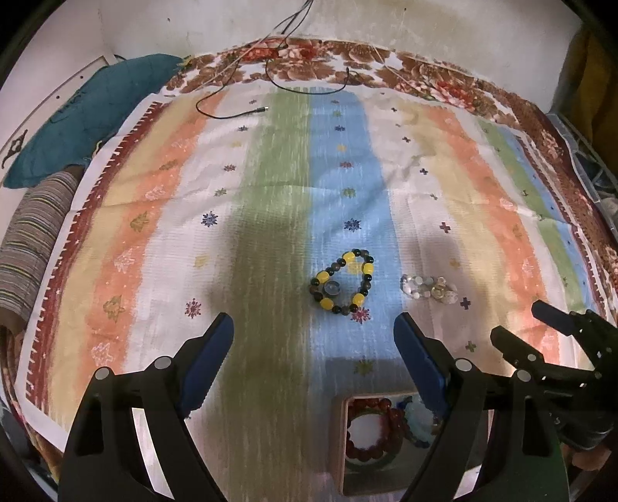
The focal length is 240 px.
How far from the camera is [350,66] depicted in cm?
57.4

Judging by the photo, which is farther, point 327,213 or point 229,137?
point 229,137

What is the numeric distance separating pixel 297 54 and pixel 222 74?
270 mm

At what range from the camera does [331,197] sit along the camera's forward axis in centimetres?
32.6

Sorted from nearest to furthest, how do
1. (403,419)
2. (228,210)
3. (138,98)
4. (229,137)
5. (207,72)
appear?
(403,419), (228,210), (229,137), (138,98), (207,72)

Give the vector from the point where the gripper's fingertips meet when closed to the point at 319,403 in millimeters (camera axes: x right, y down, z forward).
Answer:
(6, 111, 70)

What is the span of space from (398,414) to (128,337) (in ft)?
1.033

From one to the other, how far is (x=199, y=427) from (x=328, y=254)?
24.6 cm

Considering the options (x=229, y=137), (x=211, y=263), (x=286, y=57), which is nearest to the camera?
(x=211, y=263)

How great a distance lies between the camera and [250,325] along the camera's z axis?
0.766 ft

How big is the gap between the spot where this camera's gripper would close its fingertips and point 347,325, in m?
0.126

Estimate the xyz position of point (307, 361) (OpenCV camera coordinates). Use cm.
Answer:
(-0.6, 10.6, 22.1)

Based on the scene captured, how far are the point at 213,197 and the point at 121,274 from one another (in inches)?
6.90

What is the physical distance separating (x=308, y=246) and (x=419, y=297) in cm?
14.8

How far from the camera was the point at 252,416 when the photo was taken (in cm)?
18.6

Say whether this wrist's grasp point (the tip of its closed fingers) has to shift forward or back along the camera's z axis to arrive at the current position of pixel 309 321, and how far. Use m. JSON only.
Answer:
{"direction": "forward", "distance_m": 0.111}

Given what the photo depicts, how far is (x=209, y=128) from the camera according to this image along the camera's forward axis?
0.403 meters

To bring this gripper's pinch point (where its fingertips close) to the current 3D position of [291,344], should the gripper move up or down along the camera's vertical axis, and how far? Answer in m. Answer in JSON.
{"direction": "down", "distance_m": 0.056}

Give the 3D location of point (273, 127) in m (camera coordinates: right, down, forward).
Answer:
(-0.076, -0.244, 0.405)

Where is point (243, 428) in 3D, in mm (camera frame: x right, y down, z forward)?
(-67, 169, 178)

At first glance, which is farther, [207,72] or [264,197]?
[207,72]

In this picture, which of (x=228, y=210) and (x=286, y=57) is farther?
(x=286, y=57)

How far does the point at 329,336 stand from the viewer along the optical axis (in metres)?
0.237

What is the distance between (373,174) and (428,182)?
0.098m

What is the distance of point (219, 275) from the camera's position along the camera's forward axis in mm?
257

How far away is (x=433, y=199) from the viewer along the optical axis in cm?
33.4

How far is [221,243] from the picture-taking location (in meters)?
0.276
